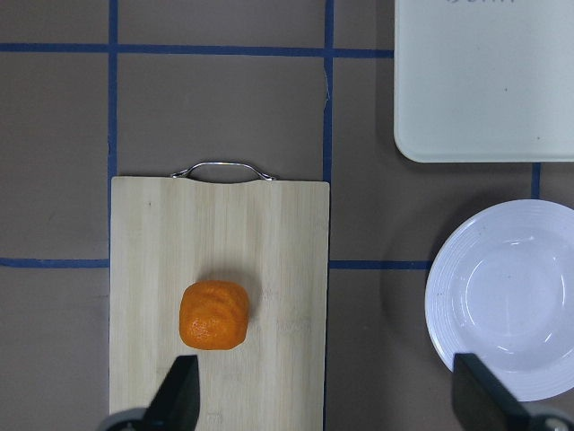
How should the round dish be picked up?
Grip it by the rim and keep it level
How far off is the orange near (215, 315) from whoever took this picture? Answer in cm. Tell me briefly.
Looks like 40.1 centimetres.
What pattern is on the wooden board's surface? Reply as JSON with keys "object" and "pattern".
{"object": "wooden board", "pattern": "straight wood grain"}
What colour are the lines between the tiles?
Dark blue
